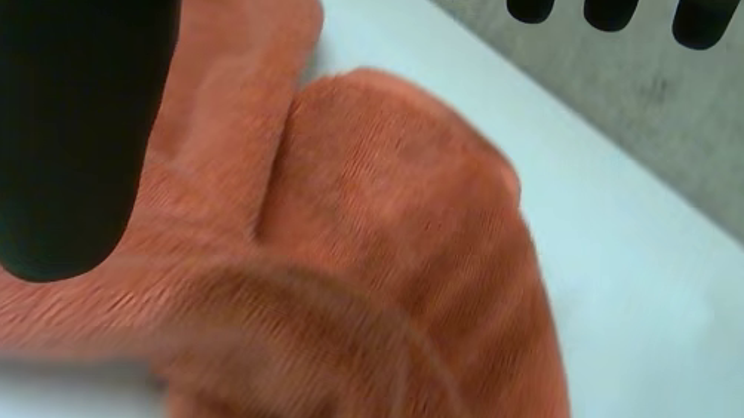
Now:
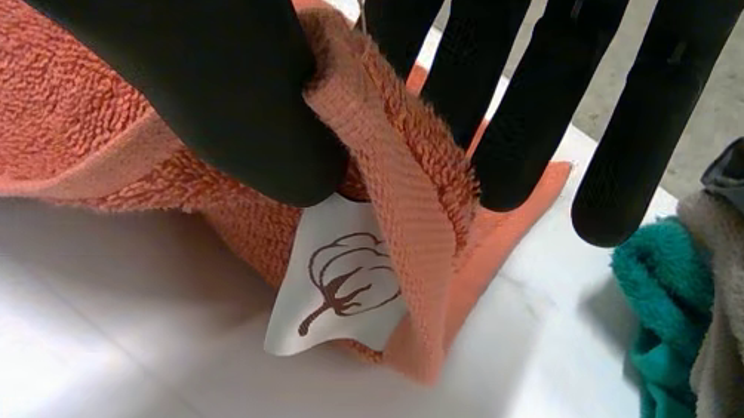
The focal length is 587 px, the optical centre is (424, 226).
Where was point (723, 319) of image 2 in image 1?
out of view
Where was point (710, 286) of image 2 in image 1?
out of view
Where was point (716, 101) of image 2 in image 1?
out of view
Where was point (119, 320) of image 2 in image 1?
out of view
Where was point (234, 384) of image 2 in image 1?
out of view
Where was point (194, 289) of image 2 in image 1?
out of view
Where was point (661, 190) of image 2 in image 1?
out of view
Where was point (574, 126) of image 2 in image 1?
out of view
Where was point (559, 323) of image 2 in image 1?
out of view
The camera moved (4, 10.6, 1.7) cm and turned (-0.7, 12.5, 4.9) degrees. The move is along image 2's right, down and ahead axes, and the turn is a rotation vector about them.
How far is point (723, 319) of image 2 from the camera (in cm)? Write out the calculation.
Match in image 1: out of view, so can't triangulate
Estimated depth ~ 21.0 cm
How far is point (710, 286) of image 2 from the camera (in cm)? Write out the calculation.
Match in image 1: out of view, so can't triangulate
Estimated depth ~ 23.7 cm
